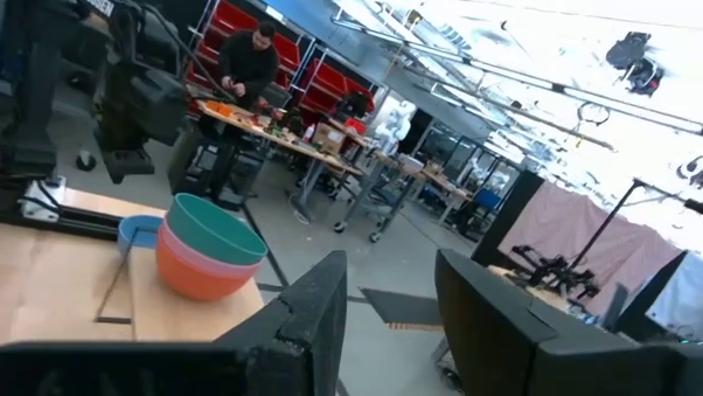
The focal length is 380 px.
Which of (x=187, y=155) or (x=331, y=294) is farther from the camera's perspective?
(x=187, y=155)

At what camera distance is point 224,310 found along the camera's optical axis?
0.55m

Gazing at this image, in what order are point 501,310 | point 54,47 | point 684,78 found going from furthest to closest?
1. point 684,78
2. point 54,47
3. point 501,310

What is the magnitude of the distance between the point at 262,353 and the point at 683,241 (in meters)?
4.73

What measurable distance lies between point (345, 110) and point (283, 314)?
4.92 metres

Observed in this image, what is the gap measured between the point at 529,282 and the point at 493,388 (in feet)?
9.37

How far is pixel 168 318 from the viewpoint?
47.9 centimetres

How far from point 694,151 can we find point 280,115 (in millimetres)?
4086

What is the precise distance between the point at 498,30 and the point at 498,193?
6.832 ft

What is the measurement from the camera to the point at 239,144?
3.14m

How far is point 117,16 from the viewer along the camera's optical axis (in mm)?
498

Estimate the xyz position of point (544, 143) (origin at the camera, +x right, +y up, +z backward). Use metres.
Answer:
(2.526, 0.716, -4.904)

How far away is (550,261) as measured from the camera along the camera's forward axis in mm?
2700

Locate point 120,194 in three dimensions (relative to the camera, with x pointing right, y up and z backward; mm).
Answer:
(-1554, 23, -2529)

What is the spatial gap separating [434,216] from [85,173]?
15.419 ft

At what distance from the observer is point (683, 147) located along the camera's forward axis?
3.76m

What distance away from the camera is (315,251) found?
334.9 cm

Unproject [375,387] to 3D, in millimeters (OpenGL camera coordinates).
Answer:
(136, -1075, -2128)

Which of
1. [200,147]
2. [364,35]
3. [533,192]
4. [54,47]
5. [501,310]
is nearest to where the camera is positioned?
[501,310]

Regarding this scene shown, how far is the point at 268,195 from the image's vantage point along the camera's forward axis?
3992 mm

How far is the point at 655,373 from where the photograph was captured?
1.46 inches

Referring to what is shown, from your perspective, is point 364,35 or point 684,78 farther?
point 364,35

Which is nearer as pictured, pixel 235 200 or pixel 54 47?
pixel 54 47
